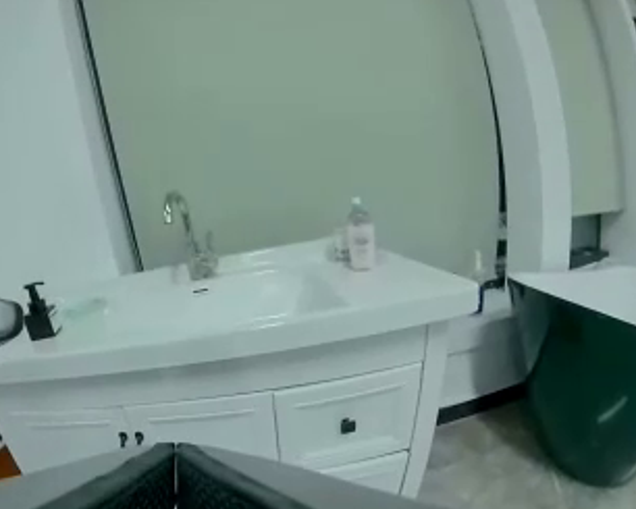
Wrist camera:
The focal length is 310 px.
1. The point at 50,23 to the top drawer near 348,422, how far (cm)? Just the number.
139.5
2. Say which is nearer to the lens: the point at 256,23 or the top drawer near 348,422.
top drawer near 348,422
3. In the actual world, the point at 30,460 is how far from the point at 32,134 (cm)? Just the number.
98.1
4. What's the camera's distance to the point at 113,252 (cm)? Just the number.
83.7
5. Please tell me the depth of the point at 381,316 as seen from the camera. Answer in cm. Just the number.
53.1
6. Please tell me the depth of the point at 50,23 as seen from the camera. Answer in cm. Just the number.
64.9
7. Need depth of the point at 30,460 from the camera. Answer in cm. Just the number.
42.1
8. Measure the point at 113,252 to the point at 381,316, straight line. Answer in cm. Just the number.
79.9
